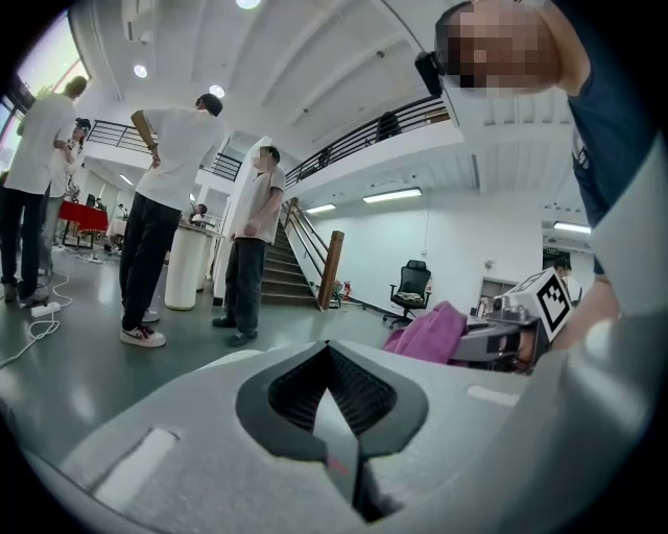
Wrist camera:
(1) Who's closer to the camera, point (462, 256) or point (282, 158)?
Solution: Point (462, 256)
(2) Need the closer of point (395, 295) and point (289, 150) to the camera.
Solution: Point (395, 295)
(3) What distance separates point (447, 222) from point (289, 150)? Measure in m.
Solution: ~6.27 m
